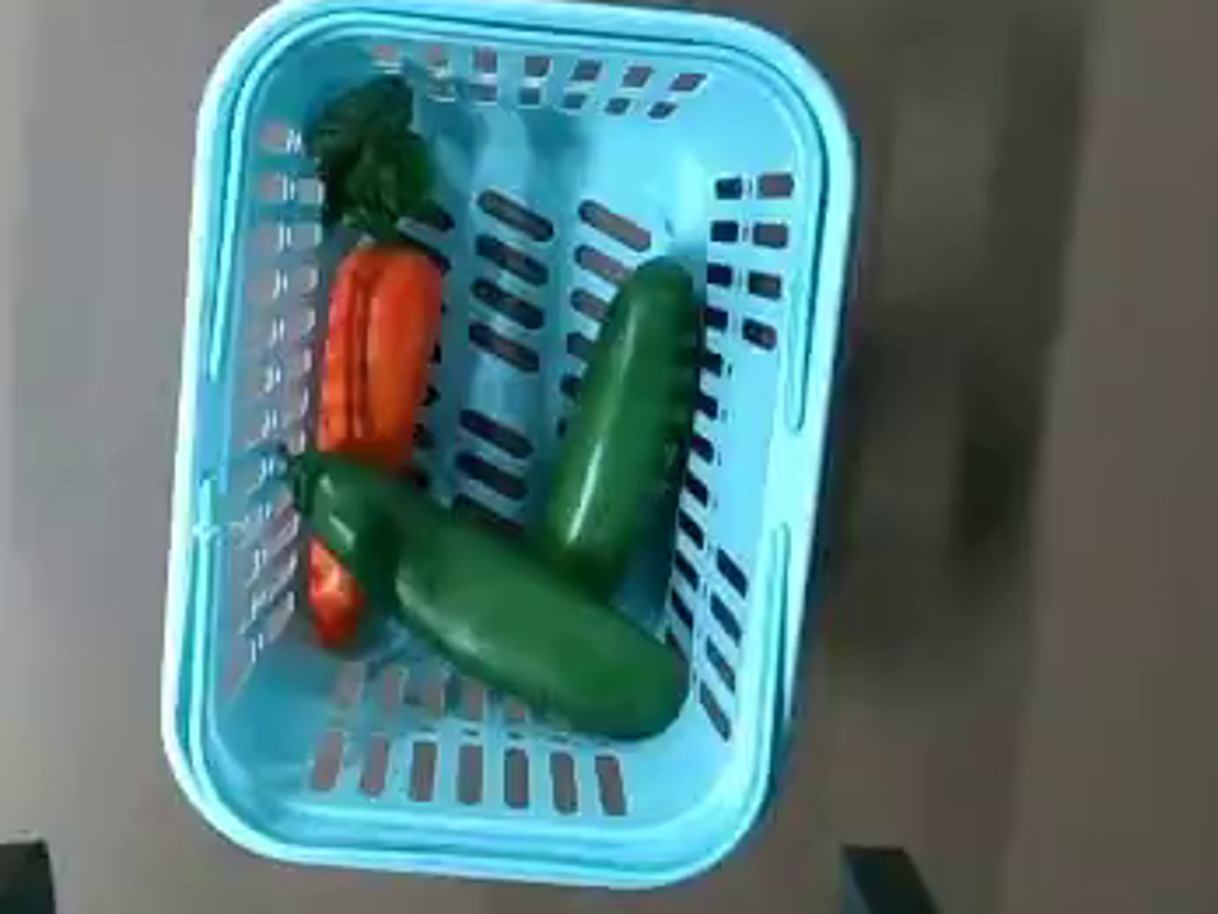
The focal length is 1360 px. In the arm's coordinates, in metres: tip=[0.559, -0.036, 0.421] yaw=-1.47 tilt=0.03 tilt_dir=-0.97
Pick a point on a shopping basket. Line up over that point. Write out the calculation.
Shopping basket: at (488, 421)
Where the gripper would land: (490, 416)
Gap right in the picture ~ 0.000 m
Gap up in the picture ~ -0.003 m
Picture right, in the arm's axes = (cos(yaw), sin(yaw)) = (cos(-1.47), sin(-1.47)) = (0.101, -0.995)
Picture up, in the arm's axes = (-sin(yaw), cos(yaw)) = (0.995, 0.101)
Move = gap right * picture right + gap up * picture up = 0.000 * (0.101, -0.995) + (-0.003) * (0.995, 0.101) = (-0.003, 0.000) m
Goal = tip + move = (0.559, -0.036) + (-0.003, 0.000) = (0.556, -0.036) m
Distance to move = sqrt((-0.003)**2 + 0.000**2) = 0.003 m
Lined up already (within 0.02 m)? 0.003 < 0.02, so yes
